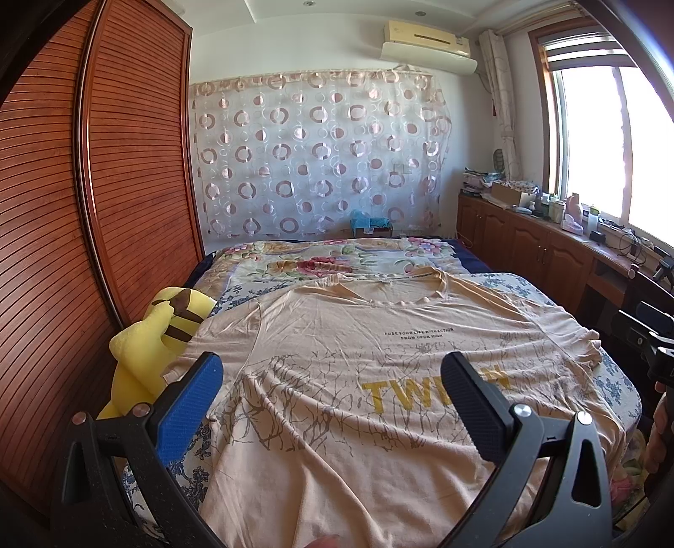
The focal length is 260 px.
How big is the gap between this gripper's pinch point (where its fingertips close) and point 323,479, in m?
0.131

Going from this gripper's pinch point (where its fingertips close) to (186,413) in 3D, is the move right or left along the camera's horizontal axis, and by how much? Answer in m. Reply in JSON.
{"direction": "left", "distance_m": 0.050}

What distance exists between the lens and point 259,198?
201.9 centimetres

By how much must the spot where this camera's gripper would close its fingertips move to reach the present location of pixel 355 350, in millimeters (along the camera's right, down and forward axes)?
(33, 51, 194)

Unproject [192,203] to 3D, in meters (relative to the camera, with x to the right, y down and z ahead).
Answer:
(-0.695, -0.401, 1.143)

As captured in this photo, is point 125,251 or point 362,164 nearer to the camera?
point 125,251

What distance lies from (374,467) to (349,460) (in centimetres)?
2.3

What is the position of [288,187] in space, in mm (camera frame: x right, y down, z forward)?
(-337, -774, 1999)

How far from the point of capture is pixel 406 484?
0.519ft

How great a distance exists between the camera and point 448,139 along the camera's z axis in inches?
72.41

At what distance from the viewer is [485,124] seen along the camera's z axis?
1.757 m

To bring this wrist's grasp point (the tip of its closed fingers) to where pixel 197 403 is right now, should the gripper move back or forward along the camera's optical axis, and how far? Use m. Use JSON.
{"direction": "back", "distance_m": 0.049}

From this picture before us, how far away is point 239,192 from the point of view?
198.6cm

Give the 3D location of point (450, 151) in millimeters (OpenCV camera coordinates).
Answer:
(1047, -1147, 1887)

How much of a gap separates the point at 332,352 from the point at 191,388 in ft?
0.836

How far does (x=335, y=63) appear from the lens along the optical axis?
1563 mm

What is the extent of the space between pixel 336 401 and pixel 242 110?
2205 mm

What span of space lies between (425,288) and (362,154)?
5.859ft

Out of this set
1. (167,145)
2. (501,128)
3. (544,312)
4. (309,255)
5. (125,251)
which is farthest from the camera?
(501,128)

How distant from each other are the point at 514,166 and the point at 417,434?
230.4cm

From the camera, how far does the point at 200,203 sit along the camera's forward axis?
2.002 metres

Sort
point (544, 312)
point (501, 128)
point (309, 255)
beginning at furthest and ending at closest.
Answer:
1. point (501, 128)
2. point (309, 255)
3. point (544, 312)

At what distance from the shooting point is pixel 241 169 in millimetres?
1900

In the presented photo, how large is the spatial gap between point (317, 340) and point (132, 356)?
340mm

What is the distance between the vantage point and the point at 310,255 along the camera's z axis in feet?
4.407

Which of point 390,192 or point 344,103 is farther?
point 390,192

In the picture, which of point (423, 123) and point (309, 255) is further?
point (423, 123)
